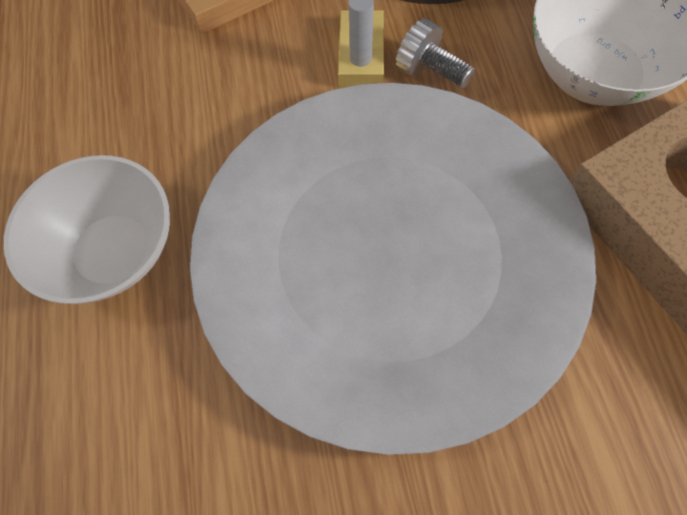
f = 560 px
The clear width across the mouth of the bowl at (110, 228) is 0.091 m.
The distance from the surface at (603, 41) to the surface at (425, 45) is 0.139 m.
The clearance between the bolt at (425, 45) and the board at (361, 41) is 0.009 m.
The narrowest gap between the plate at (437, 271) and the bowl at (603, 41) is 0.040 m.
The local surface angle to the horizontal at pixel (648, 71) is 49 degrees.
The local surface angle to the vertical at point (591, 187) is 0 degrees.
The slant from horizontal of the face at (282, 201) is 18 degrees.
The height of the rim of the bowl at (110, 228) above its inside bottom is 0.034 m.
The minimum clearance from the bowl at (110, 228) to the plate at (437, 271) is 0.016 m.
